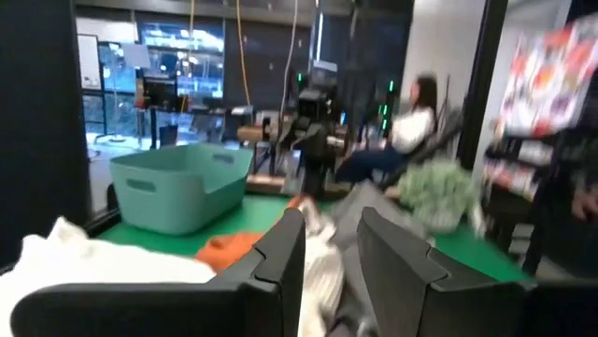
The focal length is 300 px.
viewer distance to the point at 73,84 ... 156 centimeters
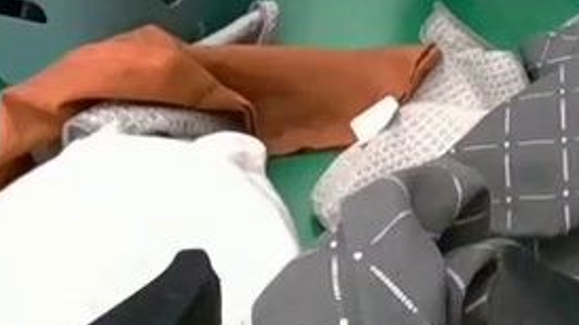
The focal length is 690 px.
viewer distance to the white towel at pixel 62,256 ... 29 centimeters
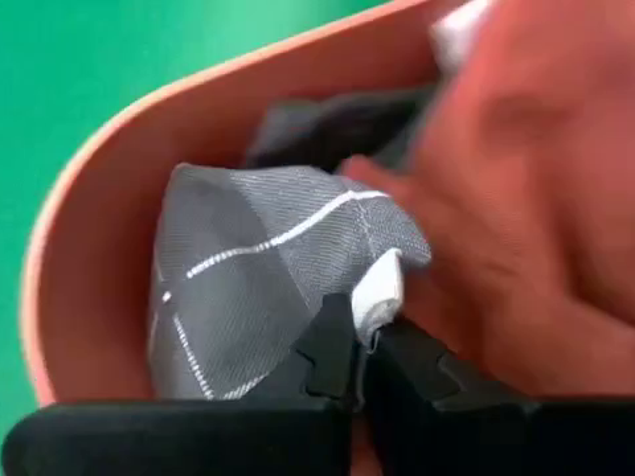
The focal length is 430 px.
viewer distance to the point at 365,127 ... 13 centimeters
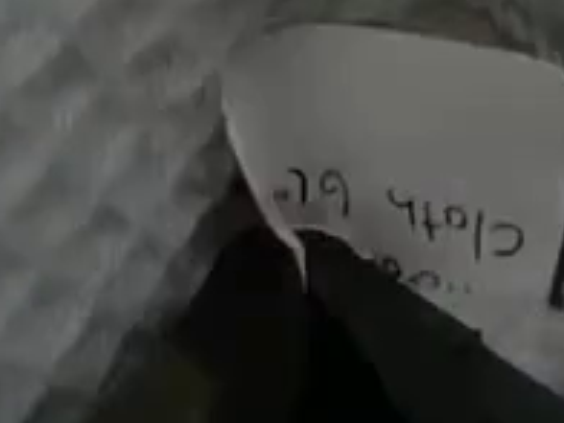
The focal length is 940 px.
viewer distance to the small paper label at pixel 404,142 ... 11 centimeters
